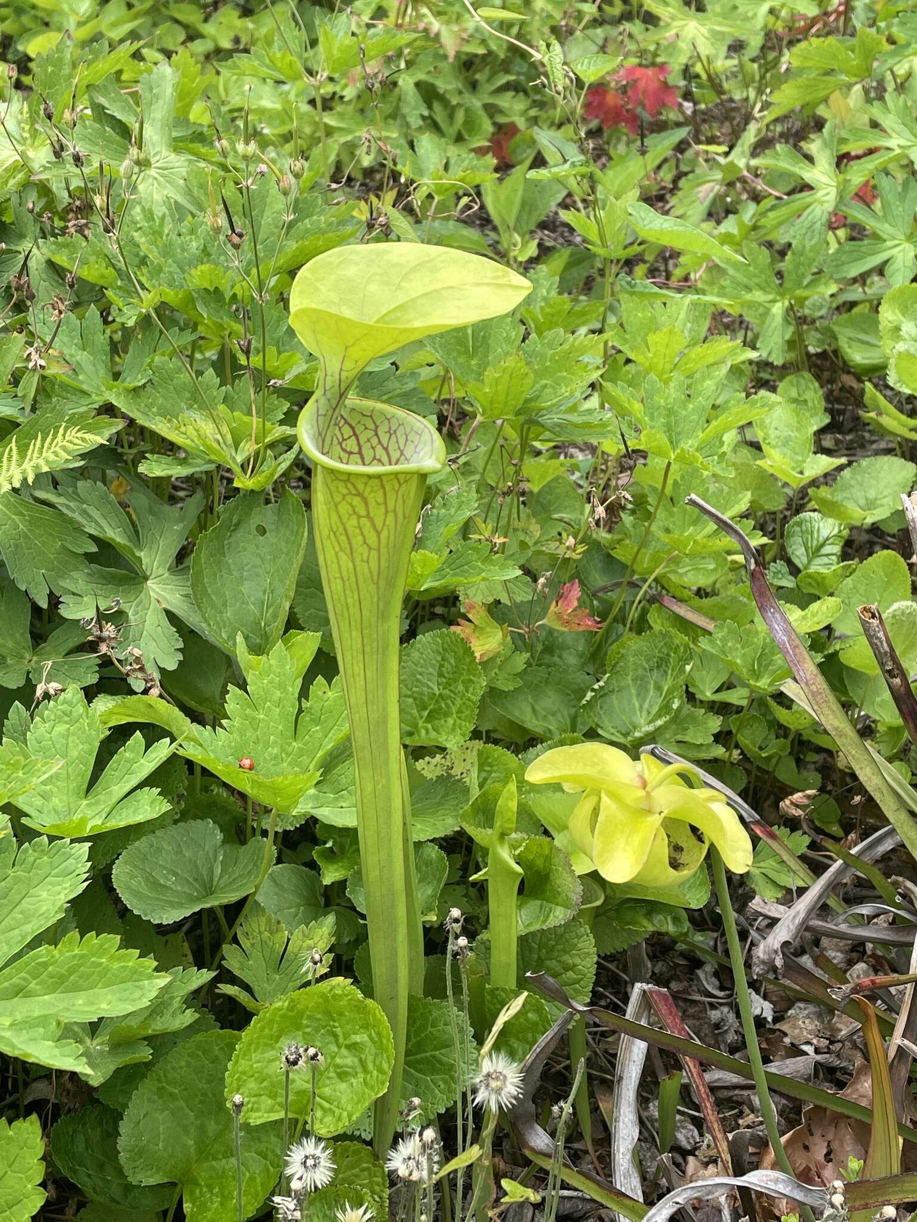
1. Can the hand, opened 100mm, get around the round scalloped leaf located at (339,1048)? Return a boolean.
True
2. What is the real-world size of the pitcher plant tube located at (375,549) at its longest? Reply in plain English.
The maximum extent of the pitcher plant tube located at (375,549) is roughly 442mm.
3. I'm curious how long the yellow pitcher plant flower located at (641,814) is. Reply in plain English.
Measured end to end, the yellow pitcher plant flower located at (641,814) is approximately 123mm.
